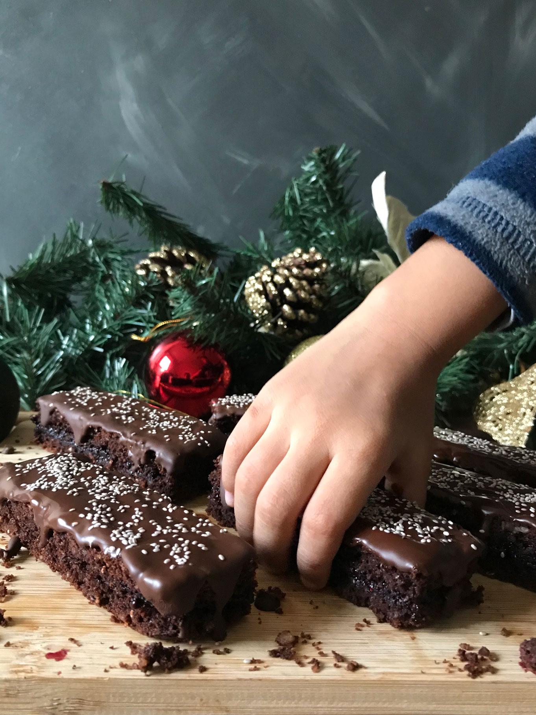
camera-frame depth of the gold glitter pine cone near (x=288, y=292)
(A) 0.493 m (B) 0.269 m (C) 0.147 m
(A) 0.493 m
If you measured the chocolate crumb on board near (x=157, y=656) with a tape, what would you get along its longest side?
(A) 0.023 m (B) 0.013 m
(A) 0.023 m
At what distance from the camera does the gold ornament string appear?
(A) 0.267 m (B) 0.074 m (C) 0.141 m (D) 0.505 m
(D) 0.505 m
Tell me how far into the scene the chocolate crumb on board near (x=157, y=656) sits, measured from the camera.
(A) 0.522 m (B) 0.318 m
(B) 0.318 m
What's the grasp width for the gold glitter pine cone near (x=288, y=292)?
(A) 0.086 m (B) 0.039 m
(B) 0.039 m
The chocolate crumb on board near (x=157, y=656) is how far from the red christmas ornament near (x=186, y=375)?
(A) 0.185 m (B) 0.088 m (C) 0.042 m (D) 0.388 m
(A) 0.185 m
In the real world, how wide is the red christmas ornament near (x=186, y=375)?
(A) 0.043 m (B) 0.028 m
(A) 0.043 m
